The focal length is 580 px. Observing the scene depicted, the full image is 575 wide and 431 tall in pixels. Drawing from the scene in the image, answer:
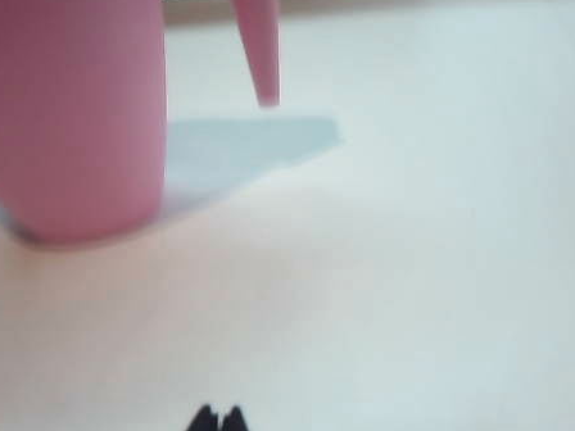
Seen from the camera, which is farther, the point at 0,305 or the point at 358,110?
the point at 358,110

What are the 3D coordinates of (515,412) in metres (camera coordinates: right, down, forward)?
(0.087, 0.075, 0.226)

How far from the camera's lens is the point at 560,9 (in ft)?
1.77

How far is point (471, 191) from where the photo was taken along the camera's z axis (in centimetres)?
34.0

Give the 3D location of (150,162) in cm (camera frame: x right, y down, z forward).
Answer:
(-7.7, -3.0, 32.6)

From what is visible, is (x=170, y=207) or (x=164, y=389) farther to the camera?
(x=170, y=207)

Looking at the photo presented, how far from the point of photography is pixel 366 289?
28.7 cm

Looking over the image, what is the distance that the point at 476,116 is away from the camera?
1.335 feet

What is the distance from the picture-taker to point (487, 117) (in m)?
0.40

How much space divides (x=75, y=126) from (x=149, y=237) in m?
0.09

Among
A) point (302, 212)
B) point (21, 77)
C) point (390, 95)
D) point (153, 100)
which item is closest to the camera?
point (21, 77)

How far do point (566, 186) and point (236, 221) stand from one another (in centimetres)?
18.8

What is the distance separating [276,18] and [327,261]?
0.415 feet

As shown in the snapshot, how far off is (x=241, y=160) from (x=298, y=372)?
0.18 m

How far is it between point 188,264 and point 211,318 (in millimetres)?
44

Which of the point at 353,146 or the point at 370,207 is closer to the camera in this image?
the point at 370,207

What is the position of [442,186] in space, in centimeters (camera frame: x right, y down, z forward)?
(9.2, -1.7, 34.7)

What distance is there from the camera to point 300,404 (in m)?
0.24

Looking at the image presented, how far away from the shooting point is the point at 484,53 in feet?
1.59

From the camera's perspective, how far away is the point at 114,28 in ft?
0.83

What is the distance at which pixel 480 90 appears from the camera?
435mm

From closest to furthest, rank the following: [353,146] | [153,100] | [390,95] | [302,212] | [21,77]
[21,77], [153,100], [302,212], [353,146], [390,95]

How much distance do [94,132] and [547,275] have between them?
228mm
